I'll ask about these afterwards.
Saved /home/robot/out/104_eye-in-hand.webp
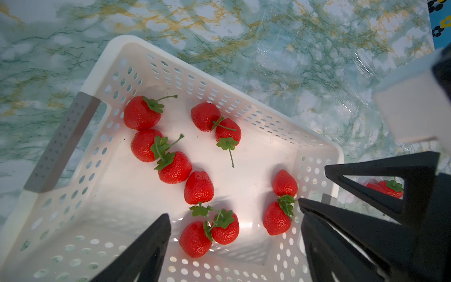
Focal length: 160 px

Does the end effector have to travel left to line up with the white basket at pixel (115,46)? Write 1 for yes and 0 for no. 1
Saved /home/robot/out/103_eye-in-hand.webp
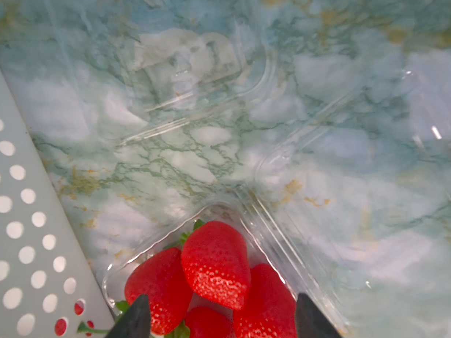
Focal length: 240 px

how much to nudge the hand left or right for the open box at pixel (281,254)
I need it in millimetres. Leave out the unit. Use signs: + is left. -41
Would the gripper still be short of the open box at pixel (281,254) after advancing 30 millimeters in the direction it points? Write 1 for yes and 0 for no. 1
